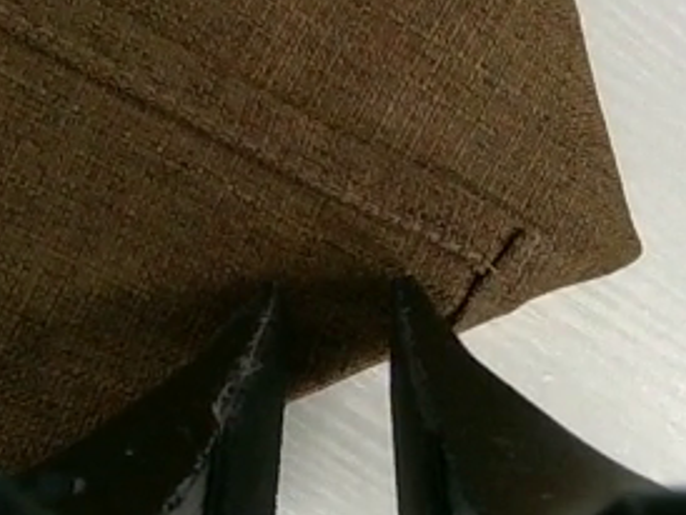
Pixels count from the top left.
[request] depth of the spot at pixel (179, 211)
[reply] Estimated at 15.1 centimetres.
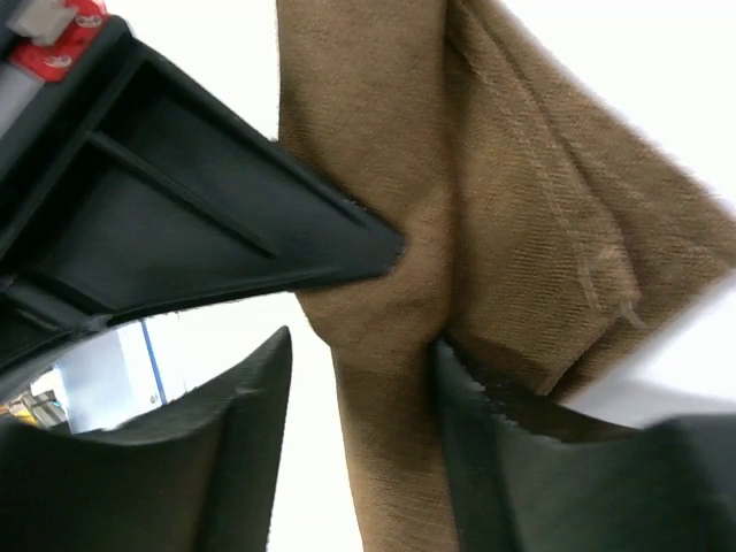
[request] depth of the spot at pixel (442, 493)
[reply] Estimated at 14.2 centimetres.
